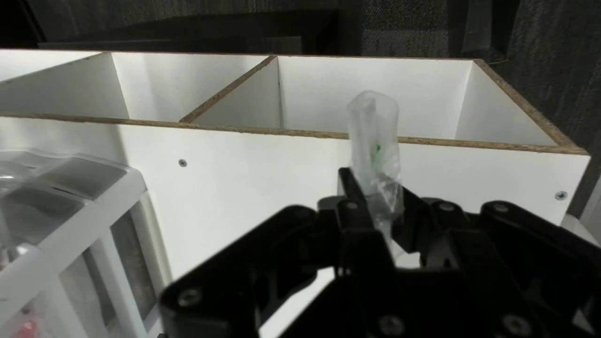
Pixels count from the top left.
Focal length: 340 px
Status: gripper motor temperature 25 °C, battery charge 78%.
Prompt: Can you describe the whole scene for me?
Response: A dark gripper is holding up a small transparent packet in front of a white box split into open compartments. A clear plastic container sits to the left, and the background behind the box is dark.

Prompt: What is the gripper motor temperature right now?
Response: The gripper motor temperature is 25 °C.

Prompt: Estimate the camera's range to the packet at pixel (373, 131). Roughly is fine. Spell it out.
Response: Six inches.

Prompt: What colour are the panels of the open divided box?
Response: White

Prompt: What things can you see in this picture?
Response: There is a black gripper, a see-through plastic packet, an open divided box and a clear plastic container with a pale frame.

